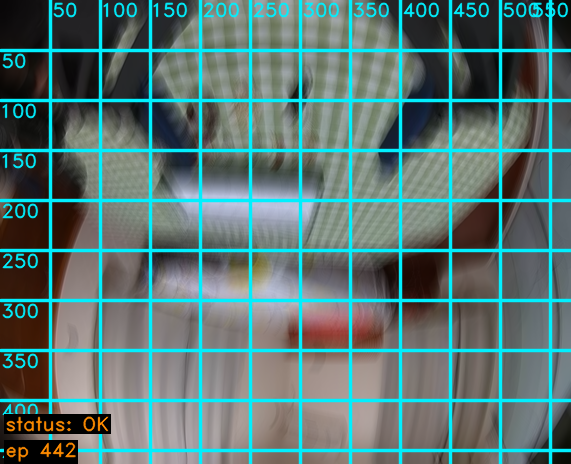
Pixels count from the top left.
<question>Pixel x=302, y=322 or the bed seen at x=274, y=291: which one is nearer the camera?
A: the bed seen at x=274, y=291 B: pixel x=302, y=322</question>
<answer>A</answer>
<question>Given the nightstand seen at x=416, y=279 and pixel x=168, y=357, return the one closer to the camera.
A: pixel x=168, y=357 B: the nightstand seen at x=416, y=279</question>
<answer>A</answer>
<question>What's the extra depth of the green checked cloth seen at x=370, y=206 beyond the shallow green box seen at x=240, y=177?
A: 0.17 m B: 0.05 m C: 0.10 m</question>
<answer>C</answer>
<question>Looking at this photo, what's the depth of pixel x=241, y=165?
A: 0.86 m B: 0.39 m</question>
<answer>B</answer>
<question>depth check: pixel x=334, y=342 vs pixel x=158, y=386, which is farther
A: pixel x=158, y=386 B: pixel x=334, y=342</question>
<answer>B</answer>
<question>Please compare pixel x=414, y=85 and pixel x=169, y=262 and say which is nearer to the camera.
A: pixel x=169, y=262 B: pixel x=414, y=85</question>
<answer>B</answer>
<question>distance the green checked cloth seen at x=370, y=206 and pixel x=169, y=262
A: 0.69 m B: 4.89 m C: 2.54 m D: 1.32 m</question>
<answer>D</answer>
